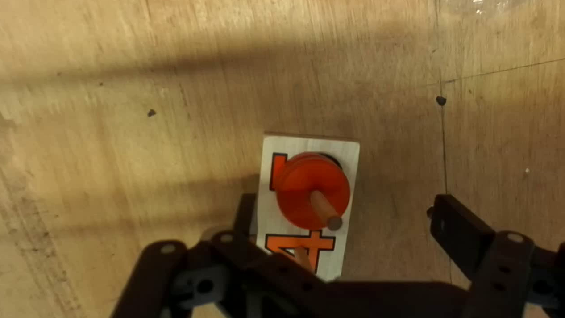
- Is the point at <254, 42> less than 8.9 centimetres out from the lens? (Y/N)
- N
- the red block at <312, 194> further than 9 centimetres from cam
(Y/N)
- Y
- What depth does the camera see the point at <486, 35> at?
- 18.3 centimetres
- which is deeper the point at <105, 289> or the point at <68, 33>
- The point at <105, 289>
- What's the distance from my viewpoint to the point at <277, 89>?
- 17.9 centimetres
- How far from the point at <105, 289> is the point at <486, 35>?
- 26.5 centimetres
